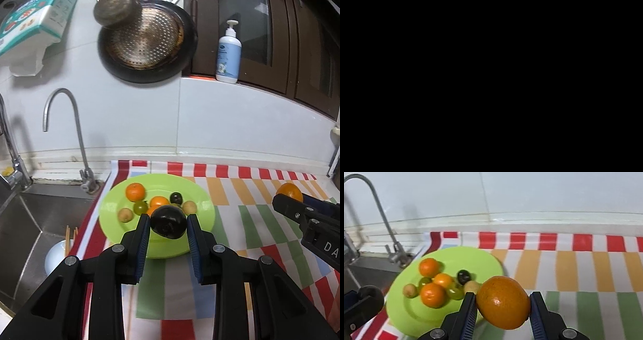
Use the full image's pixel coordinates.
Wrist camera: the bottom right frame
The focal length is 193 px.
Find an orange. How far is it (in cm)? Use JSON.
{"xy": [504, 302], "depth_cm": 10.3}
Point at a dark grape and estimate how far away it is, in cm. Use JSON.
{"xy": [464, 276], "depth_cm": 31.7}
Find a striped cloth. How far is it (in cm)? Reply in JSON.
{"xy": [625, 296], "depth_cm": 25.5}
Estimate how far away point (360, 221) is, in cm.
54.7
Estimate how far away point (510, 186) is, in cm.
37.9
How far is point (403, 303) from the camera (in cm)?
30.0
